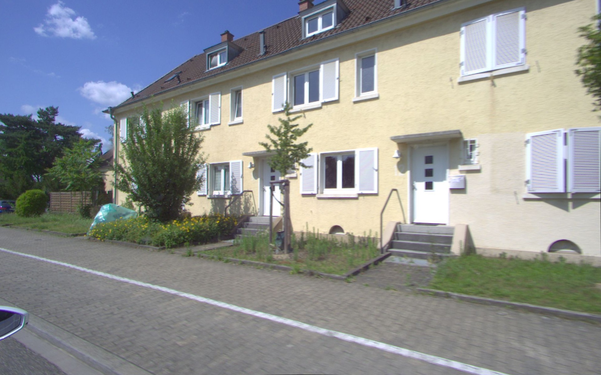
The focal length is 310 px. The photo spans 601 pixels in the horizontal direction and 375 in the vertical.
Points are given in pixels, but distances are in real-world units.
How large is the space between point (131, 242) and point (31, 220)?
12.4 meters

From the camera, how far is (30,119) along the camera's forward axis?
44486 millimetres

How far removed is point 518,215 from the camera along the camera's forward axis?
7.23 m

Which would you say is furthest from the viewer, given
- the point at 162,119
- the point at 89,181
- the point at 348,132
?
the point at 89,181

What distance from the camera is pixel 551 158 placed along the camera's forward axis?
679cm

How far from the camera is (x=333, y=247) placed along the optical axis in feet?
27.3

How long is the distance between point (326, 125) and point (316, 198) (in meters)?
2.37

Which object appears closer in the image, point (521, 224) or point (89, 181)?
point (521, 224)

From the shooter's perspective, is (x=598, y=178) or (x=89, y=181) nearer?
(x=598, y=178)

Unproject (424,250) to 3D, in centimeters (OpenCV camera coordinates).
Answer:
(300, 134, 747)

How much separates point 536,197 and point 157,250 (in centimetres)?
949

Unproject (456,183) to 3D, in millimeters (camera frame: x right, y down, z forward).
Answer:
(3994, -240, 7888)

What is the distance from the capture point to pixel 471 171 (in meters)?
7.78

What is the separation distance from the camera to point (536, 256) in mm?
6993

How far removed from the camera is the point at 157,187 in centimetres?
998

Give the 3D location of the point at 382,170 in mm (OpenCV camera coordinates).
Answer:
(2421, -649, 9127)

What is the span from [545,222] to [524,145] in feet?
5.78

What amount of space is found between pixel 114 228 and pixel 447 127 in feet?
34.7

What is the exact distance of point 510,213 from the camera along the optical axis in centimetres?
734

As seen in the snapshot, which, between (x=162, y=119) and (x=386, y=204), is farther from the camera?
(x=162, y=119)

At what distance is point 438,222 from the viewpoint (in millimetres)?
8413

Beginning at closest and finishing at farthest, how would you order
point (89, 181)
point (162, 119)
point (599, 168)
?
point (599, 168) < point (162, 119) < point (89, 181)

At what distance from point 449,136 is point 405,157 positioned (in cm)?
132
